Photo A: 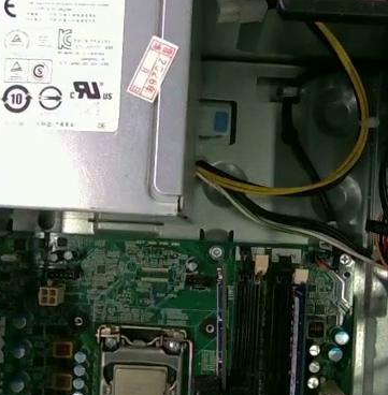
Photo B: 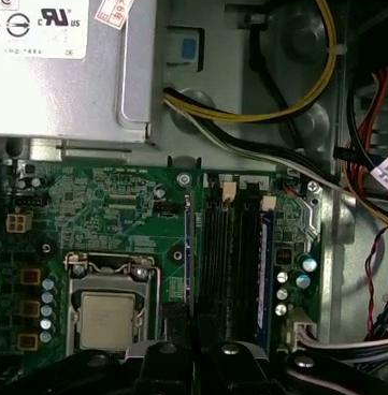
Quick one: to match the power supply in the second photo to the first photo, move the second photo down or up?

Down

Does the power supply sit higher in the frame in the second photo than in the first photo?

Yes

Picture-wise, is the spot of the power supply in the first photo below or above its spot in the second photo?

Below

